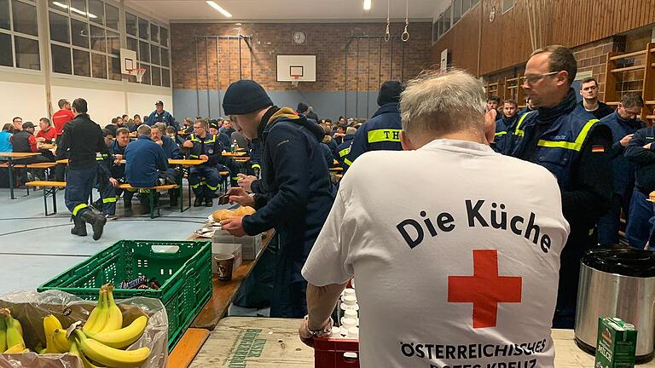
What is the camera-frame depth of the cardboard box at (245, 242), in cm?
257.4
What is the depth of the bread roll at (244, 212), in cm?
275.0
